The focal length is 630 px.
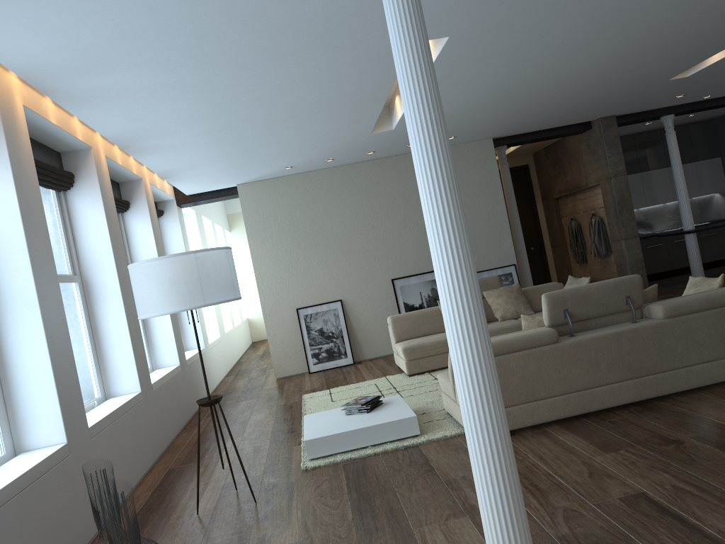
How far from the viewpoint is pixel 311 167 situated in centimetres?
926

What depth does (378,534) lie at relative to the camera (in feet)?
11.0

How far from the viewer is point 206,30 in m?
3.79

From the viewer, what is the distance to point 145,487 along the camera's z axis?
5103 millimetres

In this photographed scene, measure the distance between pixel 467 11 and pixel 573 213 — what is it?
26.9 ft

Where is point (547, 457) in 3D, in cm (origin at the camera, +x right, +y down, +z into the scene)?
(117, 117, 396)

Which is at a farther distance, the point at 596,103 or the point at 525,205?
the point at 525,205

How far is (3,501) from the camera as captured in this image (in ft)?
10.3

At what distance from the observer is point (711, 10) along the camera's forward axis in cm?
546

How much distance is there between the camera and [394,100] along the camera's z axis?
7.31 meters

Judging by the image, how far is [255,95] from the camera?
17.3 feet

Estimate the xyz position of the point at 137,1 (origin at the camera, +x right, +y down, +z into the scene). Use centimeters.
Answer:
(-117, -141, 326)

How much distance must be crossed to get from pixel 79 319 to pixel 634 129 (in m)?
10.7

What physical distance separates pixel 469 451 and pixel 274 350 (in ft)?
23.3

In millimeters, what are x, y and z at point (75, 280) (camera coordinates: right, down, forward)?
(-2591, 80, 5665)

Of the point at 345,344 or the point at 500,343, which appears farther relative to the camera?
the point at 345,344

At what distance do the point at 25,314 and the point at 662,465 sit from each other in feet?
13.0

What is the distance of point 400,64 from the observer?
2.56 metres

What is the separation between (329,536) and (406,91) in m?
2.38

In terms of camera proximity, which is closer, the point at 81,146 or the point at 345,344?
the point at 81,146

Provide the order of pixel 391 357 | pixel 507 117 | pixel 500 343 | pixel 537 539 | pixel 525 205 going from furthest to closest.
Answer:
pixel 525 205
pixel 391 357
pixel 507 117
pixel 500 343
pixel 537 539

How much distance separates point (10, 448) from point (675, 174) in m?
10.4

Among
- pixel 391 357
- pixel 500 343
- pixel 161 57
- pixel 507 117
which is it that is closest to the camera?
pixel 161 57
